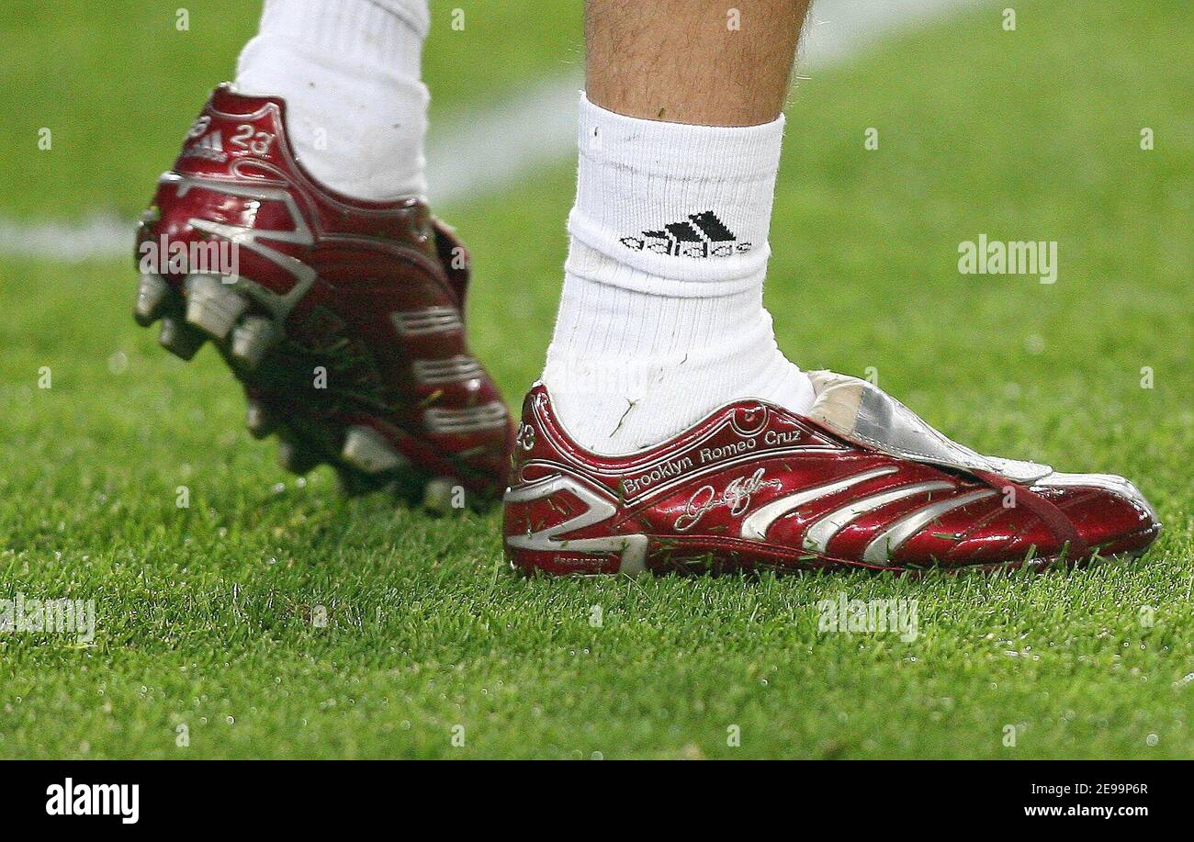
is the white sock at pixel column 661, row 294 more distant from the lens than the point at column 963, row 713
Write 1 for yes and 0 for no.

1

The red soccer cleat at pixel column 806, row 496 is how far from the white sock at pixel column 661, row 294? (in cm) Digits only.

10.9

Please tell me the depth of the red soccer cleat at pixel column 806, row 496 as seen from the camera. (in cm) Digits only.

90.3

